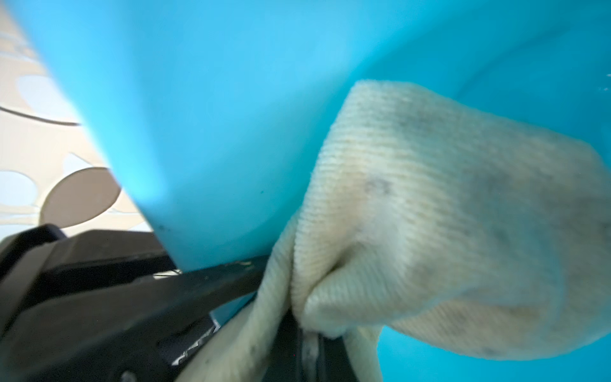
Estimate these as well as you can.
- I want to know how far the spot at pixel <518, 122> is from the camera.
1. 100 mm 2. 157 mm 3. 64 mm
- 3
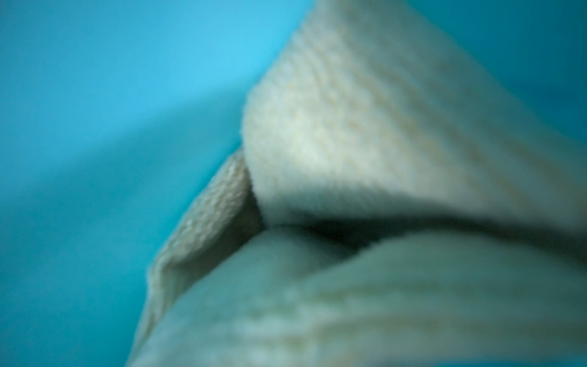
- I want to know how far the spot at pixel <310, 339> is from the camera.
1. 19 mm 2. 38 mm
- 2
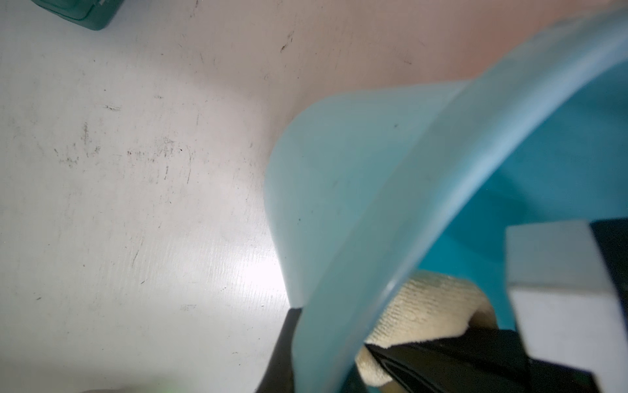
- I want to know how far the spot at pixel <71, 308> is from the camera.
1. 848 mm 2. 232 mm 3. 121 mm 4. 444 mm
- 2
